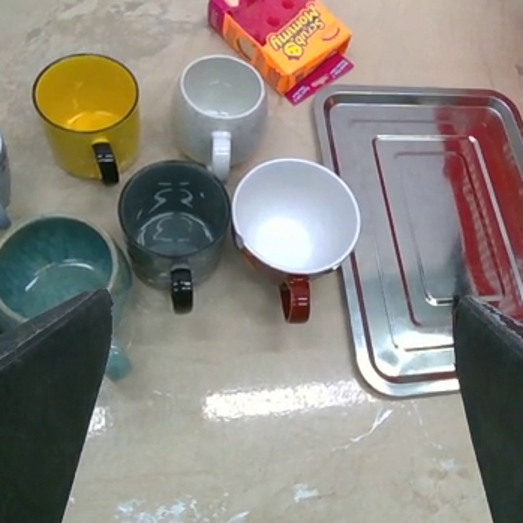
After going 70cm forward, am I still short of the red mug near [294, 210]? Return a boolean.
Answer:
False
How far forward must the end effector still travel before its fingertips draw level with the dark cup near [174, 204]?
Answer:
The dark cup near [174, 204] is 27.3cm ahead.
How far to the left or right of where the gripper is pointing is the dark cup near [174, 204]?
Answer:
11.4cm left, more or less.
